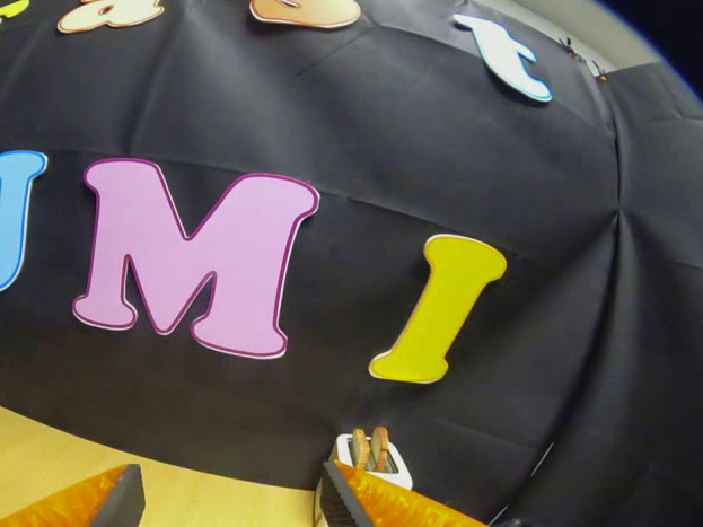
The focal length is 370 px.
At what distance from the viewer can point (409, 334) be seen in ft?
1.896

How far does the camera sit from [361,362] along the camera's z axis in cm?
57.1

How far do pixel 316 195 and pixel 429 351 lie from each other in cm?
33.8

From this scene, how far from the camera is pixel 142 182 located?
1.484 ft

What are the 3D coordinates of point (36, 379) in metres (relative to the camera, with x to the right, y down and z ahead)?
(-0.591, 0.244, 0.458)

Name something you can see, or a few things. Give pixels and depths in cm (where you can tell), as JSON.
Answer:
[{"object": "toaster", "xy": [362, 460]}, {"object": "tabletop", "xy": [221, 516], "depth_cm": 43.8}]

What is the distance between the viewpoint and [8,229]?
15.43 inches

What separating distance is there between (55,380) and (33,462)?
198mm

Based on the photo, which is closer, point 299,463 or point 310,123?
point 310,123

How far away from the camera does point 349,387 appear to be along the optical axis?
576 mm

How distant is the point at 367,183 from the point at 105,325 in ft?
1.593

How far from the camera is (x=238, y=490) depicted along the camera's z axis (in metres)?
0.534

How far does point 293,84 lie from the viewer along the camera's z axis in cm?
51.1

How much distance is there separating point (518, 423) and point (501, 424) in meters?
0.039

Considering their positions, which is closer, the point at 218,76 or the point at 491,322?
the point at 218,76

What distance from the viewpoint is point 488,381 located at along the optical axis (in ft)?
2.004

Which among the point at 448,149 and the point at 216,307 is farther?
the point at 448,149

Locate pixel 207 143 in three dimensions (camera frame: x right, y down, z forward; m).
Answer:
(-0.197, -0.209, 0.480)
